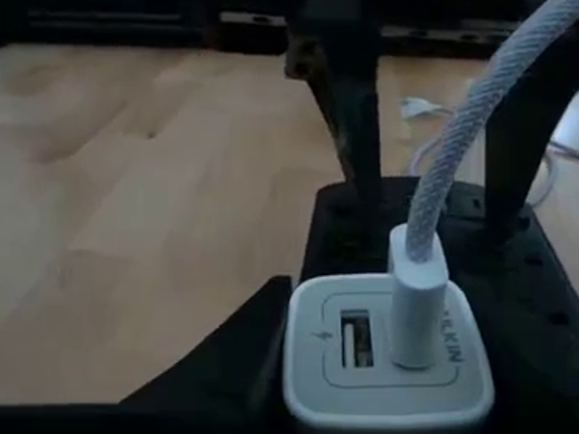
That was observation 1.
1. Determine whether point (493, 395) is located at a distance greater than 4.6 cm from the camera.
yes
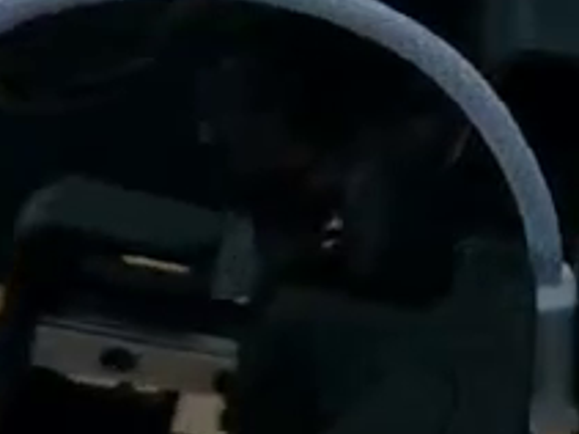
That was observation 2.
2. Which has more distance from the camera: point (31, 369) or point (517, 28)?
point (31, 369)
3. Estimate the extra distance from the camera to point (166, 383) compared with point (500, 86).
2.3 cm
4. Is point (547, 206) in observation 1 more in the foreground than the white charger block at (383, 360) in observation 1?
no
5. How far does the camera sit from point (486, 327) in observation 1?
7.9 cm
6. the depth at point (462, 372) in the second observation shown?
7.1 cm
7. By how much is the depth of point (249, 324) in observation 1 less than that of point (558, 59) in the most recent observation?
6.3 cm
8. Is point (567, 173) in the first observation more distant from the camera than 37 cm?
no
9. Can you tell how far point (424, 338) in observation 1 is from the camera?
7.2 cm
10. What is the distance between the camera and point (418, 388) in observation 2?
6.8 cm
